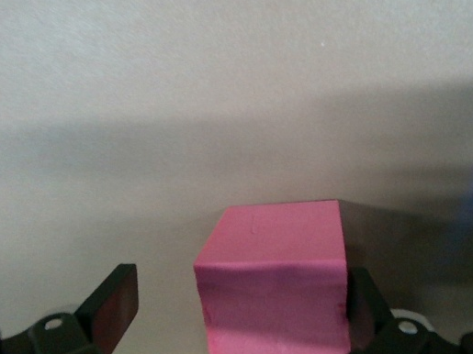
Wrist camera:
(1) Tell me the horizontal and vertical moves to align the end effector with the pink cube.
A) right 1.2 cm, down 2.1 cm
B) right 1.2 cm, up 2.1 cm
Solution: B)
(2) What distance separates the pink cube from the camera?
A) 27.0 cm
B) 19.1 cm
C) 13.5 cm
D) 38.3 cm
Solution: C)
